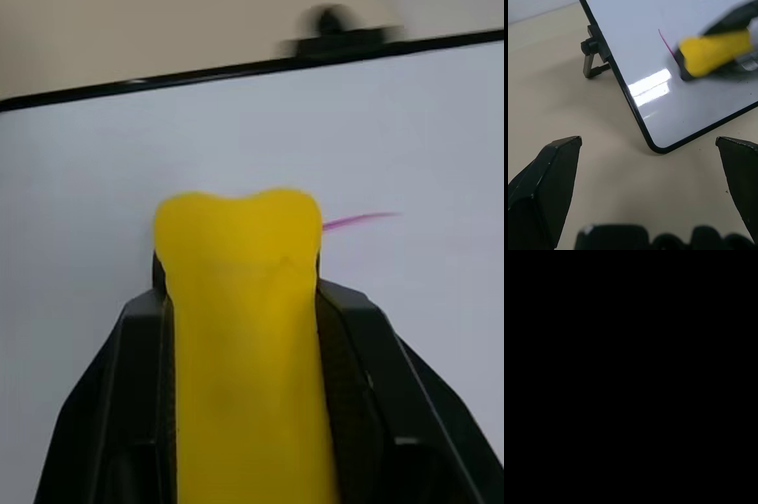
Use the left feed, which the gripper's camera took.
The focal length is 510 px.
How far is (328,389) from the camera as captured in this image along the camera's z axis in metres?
0.084

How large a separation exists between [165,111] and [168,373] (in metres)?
0.088

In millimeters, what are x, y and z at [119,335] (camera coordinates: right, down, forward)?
(-20, 13, 76)

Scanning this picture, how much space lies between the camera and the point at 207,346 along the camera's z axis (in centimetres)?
8.8

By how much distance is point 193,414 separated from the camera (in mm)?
81

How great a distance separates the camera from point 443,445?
6.4cm

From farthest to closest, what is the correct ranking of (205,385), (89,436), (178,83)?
(178,83) → (205,385) → (89,436)

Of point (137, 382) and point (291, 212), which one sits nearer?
point (137, 382)

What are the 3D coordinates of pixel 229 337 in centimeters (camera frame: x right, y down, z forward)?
(-0.4, 1.5, 8.9)

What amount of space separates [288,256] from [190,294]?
0.066 ft

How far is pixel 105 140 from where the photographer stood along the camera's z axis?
0.136m

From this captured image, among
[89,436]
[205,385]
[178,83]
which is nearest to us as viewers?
[89,436]

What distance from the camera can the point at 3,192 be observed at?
0.125 metres

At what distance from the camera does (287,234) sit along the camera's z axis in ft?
0.332

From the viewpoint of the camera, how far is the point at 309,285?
0.096 meters

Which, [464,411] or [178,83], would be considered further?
[178,83]

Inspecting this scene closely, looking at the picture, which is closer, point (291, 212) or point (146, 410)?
point (146, 410)

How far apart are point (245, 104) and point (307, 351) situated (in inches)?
3.21

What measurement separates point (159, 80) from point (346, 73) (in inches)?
2.14

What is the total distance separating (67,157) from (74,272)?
3.4cm

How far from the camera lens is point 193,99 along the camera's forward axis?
144mm

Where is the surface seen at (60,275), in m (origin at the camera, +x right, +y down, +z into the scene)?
(-0.045, 0.006, 0.117)
